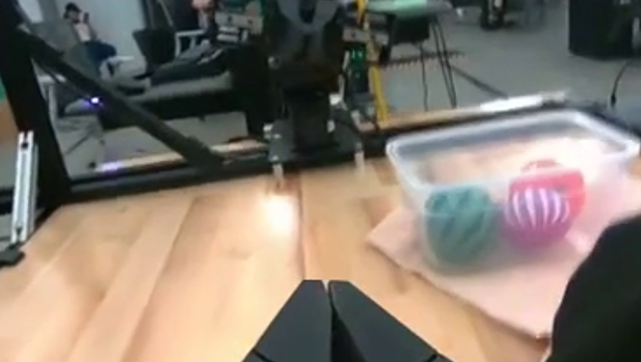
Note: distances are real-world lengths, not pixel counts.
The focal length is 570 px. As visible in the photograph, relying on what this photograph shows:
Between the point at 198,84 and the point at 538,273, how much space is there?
86.0 cm

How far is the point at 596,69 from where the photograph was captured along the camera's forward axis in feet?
14.60

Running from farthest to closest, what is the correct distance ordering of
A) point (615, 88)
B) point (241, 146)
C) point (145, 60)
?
point (615, 88), point (145, 60), point (241, 146)

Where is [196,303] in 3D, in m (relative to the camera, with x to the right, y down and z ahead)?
(-0.107, 0.105, 0.475)

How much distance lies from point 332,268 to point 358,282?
0.04 m

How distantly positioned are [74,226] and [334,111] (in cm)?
38.9

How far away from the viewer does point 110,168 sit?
829 mm

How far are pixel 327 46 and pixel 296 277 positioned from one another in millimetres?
227

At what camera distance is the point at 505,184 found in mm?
447

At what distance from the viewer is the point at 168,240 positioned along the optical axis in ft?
1.99

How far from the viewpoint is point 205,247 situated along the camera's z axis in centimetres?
57.5

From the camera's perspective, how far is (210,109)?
1.14 metres

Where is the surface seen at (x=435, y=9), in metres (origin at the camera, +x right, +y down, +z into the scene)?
(0.210, -0.315, 1.083)

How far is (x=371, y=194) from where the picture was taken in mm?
643

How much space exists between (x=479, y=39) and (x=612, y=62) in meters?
1.32

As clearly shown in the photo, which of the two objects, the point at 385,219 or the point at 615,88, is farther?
the point at 615,88

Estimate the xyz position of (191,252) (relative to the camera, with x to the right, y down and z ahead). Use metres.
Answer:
(-0.133, 0.074, 0.570)

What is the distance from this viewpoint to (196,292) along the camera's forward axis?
0.49 metres

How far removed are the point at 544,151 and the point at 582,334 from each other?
0.49 metres

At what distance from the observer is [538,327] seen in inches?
14.89

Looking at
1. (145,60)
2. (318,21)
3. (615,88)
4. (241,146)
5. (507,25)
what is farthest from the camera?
(507,25)

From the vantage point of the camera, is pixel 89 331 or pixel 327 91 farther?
pixel 327 91
